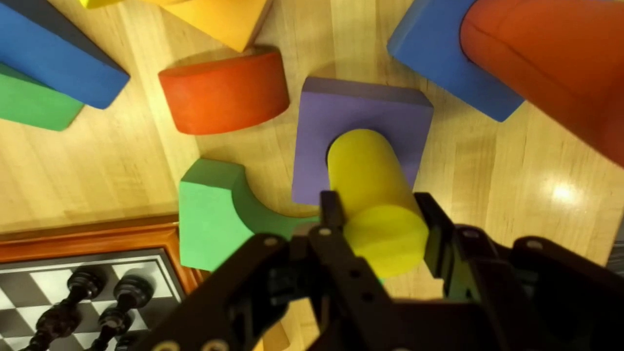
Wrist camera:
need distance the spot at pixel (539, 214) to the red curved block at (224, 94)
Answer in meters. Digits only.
0.245
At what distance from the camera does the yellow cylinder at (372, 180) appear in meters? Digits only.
0.156
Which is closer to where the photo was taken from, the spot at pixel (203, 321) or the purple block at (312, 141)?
spot at pixel (203, 321)
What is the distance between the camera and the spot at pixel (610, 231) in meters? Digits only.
0.275
